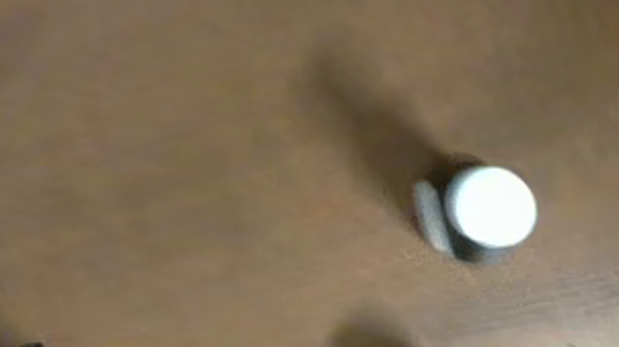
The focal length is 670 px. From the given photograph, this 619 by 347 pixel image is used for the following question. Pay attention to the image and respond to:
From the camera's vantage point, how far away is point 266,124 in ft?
1.26

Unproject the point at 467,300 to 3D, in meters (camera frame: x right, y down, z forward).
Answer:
(0.089, 0.071, 0.371)

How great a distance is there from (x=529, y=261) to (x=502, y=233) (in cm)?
11.8

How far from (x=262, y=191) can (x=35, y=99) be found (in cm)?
13.8

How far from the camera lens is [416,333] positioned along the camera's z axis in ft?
1.21

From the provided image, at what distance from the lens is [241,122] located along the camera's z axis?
0.39m

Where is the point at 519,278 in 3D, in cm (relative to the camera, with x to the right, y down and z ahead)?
(11.9, 5.9, 37.0)

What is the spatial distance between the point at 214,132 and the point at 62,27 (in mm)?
107

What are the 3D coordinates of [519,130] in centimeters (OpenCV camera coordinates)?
(12.2, -2.5, 37.8)

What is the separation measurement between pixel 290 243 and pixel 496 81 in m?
0.15

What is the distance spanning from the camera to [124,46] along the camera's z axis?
391 mm

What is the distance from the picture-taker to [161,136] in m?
0.39

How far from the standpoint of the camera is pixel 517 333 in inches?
14.49

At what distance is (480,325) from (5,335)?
0.26 meters

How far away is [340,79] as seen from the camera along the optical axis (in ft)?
1.26

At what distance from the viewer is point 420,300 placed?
0.37 m

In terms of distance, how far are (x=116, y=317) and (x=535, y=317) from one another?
23.1 cm

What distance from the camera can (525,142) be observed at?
377mm
